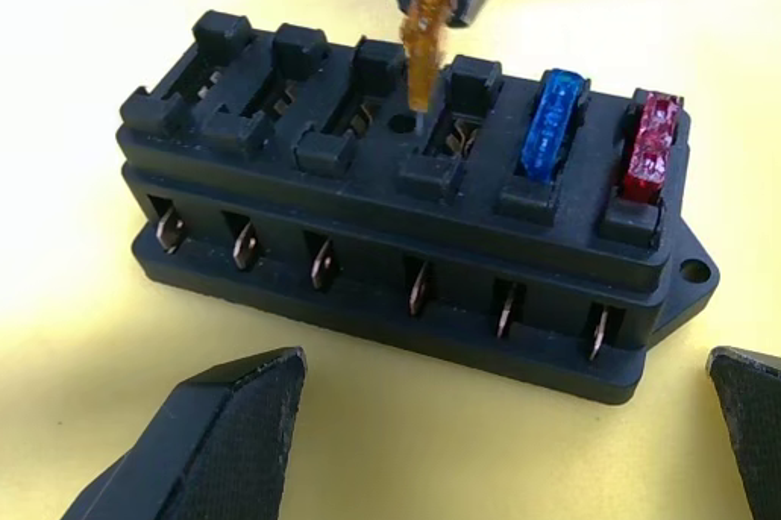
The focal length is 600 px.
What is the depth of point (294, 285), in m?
0.106
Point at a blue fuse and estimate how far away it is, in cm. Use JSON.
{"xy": [564, 85], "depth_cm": 9.2}
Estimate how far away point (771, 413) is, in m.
0.082
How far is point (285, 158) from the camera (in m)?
0.093
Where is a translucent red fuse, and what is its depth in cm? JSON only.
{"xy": [661, 108], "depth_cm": 9.0}
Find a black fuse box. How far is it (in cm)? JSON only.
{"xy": [291, 191], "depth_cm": 9.3}
